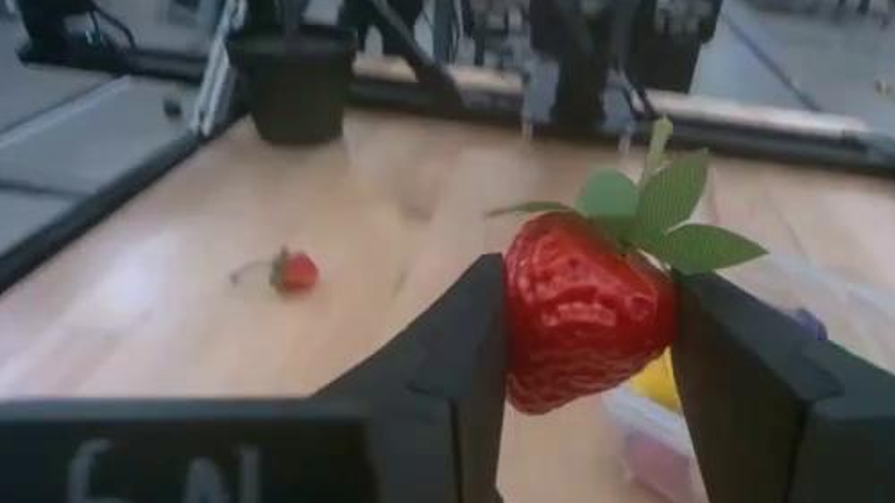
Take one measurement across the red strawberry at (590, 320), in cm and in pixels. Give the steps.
Real size ≈ 2.9 cm
Endpoints: (588, 221), (593, 393)
Size in pixels = √((593 - 588)² + (393 - 221)²) = 172 px
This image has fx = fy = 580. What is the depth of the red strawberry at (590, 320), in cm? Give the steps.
Distance = focal length · real size / size in pixels = 580 · 2.9 / 172 = 9.8 cm
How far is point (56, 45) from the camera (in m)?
0.650
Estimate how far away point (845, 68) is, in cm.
420.3
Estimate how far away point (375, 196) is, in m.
0.500
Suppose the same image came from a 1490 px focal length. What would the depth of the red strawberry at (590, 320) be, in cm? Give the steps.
Distance = focal length · real size / size in pixels = 1490 · 2.9 / 172 = 25.1 cm
